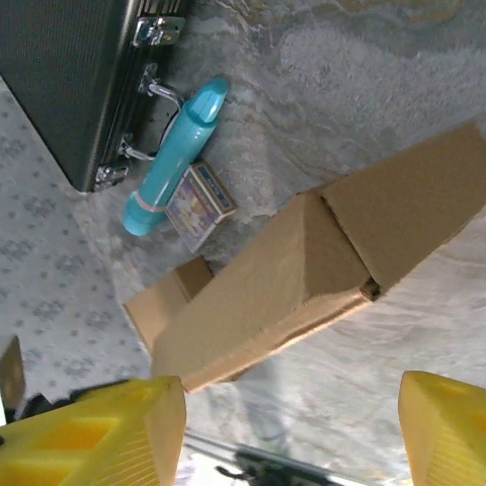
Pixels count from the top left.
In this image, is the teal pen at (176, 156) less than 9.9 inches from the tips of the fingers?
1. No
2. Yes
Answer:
1. No
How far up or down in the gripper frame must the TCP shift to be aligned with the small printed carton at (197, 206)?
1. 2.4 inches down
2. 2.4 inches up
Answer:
1. 2.4 inches down
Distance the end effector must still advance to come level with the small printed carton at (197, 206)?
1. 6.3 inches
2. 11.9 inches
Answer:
2. 11.9 inches
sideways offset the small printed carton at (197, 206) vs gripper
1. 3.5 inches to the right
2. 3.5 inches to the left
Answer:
2. 3.5 inches to the left
